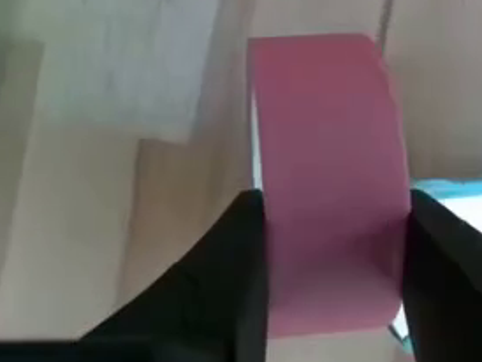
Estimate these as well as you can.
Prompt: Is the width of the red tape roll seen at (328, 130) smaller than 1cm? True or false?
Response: False

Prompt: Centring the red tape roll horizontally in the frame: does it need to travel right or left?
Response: Left

